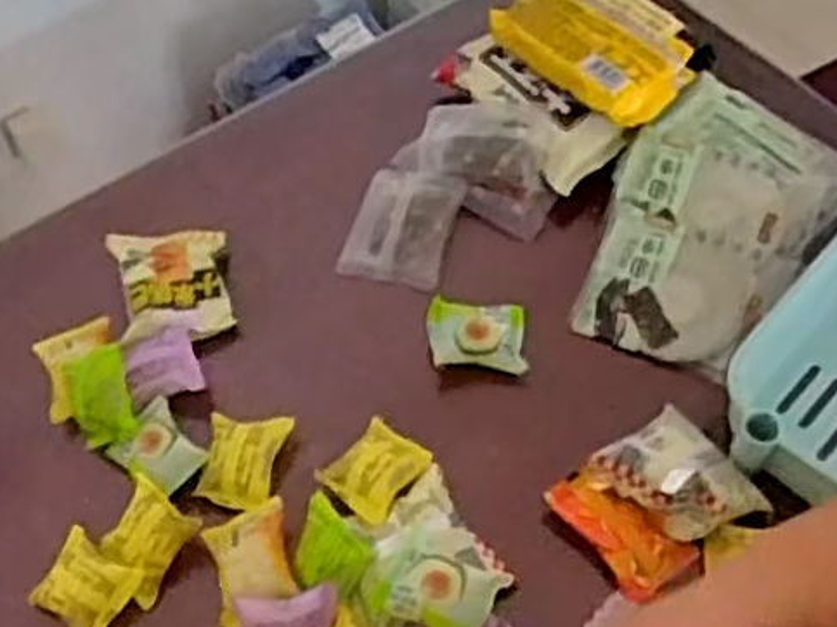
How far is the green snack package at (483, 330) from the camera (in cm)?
80.4
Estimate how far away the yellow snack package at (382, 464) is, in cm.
73.9
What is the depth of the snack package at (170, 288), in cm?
84.8
